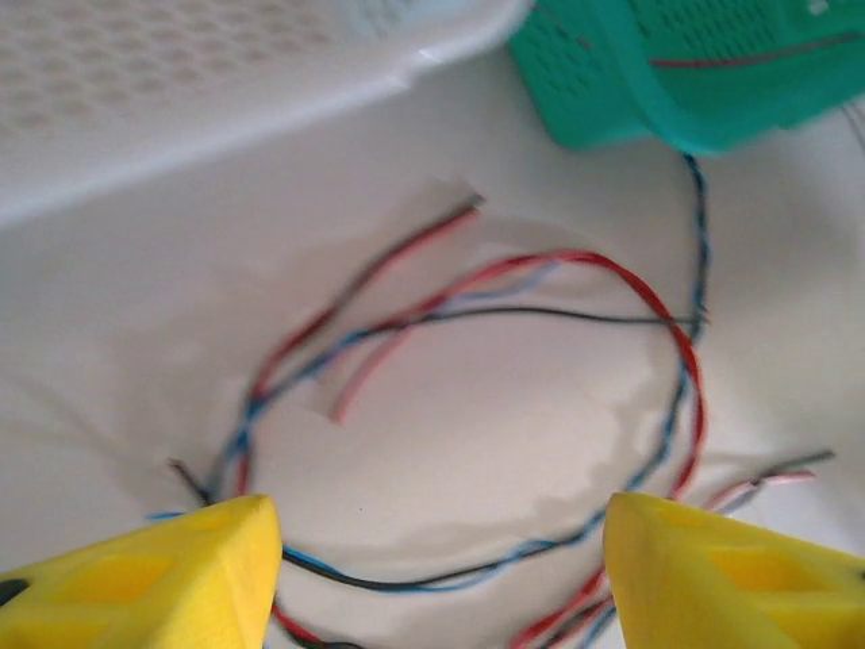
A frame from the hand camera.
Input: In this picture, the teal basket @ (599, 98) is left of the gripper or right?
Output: Right.
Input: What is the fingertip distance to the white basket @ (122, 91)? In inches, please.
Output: 9.1 in.
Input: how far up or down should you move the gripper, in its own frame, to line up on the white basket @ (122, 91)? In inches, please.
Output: Up 2.5 in.
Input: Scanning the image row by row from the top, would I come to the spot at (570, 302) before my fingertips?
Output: Yes.
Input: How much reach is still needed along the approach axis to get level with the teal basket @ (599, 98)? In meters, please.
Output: 0.174 m.
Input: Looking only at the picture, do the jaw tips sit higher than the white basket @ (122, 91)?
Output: No.
